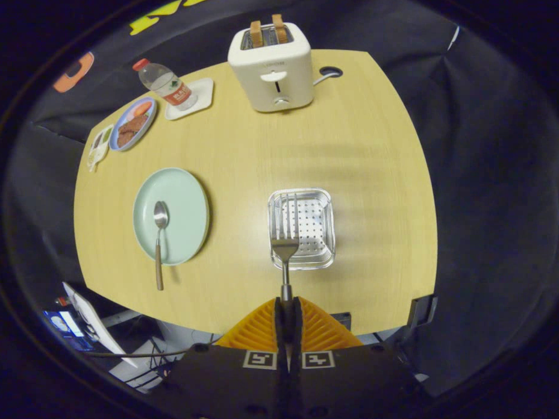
[request] Which is closer: the white toaster located at (271,70), the pale green plate located at (184,198)?
[reply] the white toaster
[request] What's the length of the vector from the white toaster located at (271,70) to the spoon located at (160,213) in m?
[reply] ~0.358 metres
[request] Report the depth value at the spot at pixel (188,133). Report lengths in m.
[reply] ~0.373 metres
[request] Work out how far the spoon located at (160,213) is from the camera's viewpoint. Report lengths in m.
[reply] ~0.345 metres
[request] I'd like to know the distance between the pale green plate located at (184,198) and the spot at pixel (378,83). Report lengths in m.
[reply] ~0.529 metres
[request] Which lies at the greater depth: the spot at pixel (324,299) or the spot at pixel (273,138)?
[reply] the spot at pixel (273,138)
